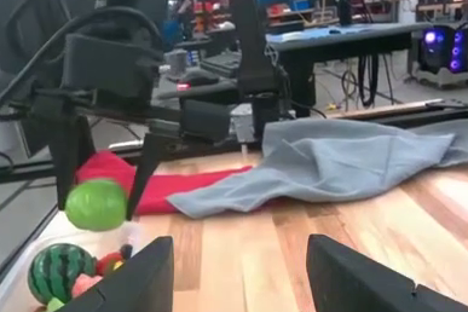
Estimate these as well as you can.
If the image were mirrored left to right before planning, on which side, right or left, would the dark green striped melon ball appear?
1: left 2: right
2
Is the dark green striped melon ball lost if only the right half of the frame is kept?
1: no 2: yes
2
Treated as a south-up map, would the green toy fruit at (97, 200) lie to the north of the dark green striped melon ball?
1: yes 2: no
2
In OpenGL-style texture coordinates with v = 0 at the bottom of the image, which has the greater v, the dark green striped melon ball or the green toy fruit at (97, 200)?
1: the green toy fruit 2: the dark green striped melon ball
1
